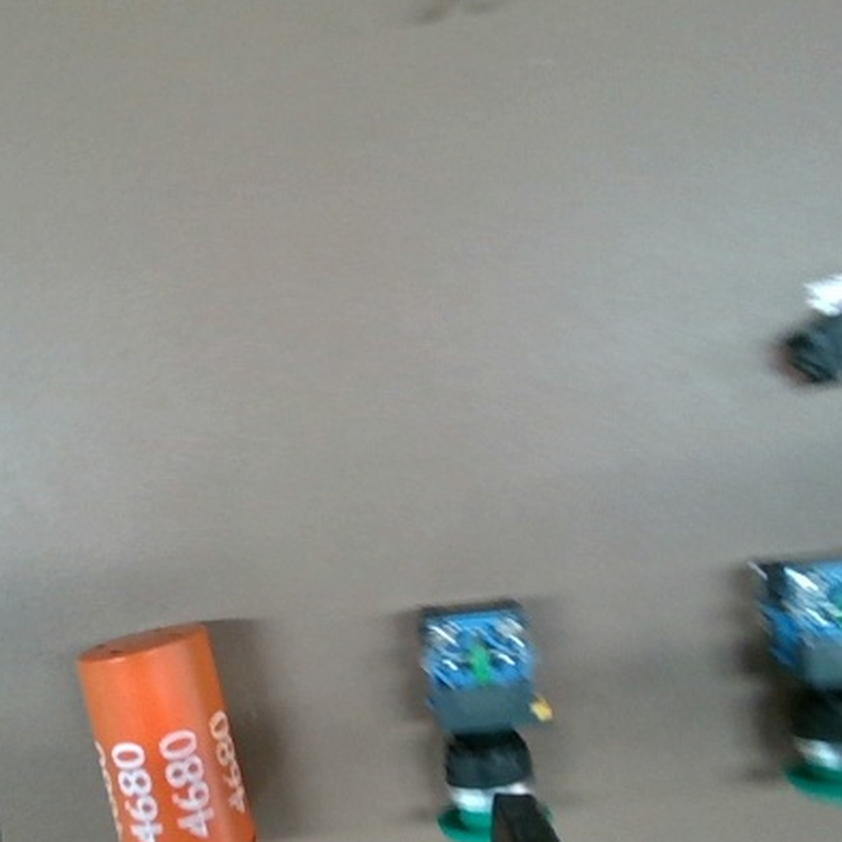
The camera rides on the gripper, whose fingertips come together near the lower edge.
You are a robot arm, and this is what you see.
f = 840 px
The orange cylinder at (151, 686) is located 10.8 cm from the end effector's fingertips.
